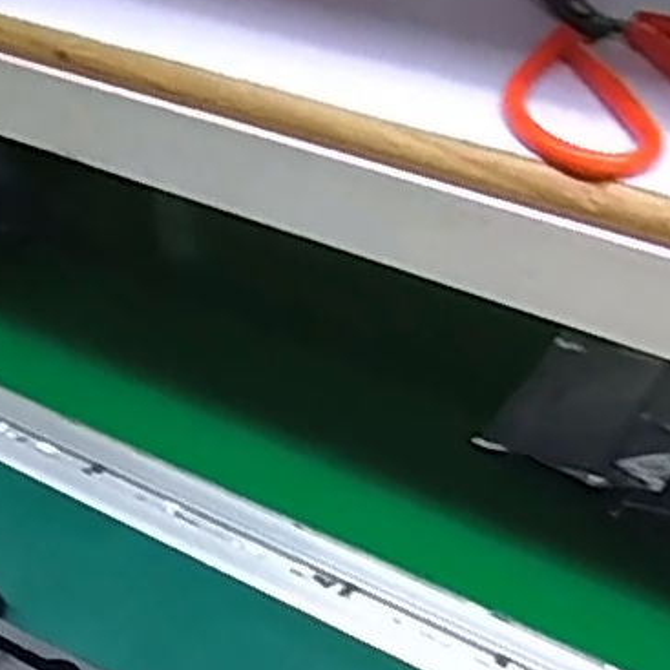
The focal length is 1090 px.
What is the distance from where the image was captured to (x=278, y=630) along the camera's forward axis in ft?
1.59

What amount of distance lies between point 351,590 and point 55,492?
0.15m

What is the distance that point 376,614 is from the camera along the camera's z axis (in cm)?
49.1

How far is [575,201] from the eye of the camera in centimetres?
33.9

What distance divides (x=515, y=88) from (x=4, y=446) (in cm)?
33.0

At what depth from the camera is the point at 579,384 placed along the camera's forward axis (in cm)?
58.7

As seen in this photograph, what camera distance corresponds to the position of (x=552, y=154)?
0.34 m

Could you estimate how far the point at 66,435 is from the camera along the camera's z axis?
1.888 ft

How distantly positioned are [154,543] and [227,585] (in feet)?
0.14

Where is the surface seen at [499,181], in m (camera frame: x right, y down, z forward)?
(0.050, -0.047, 0.349)

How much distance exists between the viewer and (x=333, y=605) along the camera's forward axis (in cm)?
49.4

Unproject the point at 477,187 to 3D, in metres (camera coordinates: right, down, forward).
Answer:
(0.044, -0.046, 0.352)

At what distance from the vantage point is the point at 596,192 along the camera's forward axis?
1.100 feet

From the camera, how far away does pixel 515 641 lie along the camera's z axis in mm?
480

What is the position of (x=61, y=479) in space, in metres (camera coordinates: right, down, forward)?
(-0.138, 0.073, 0.538)
